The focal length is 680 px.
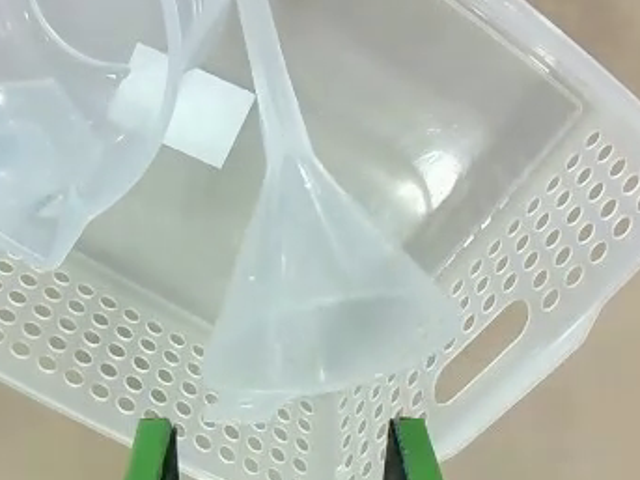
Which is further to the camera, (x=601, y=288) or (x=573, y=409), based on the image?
(x=573, y=409)

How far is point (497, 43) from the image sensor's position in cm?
24.3

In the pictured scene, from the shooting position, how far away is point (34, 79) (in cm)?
25.2

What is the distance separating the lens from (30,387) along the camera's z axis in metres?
0.236

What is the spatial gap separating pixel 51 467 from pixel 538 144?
331 mm

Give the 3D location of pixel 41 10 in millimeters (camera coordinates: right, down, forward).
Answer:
(-107, -91, 238)

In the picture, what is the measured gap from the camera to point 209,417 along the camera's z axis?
277mm

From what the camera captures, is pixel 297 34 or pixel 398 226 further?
pixel 398 226

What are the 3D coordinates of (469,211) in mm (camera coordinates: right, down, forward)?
(63, -12, 280)

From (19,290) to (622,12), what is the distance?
0.266m

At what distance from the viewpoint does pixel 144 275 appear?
0.986ft

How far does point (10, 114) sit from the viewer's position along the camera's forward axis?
9.99 inches

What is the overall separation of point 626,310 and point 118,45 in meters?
0.258

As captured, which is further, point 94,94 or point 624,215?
point 94,94

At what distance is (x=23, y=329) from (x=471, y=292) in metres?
0.183

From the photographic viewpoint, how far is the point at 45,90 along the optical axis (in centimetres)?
25.4

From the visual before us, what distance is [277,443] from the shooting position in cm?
28.7
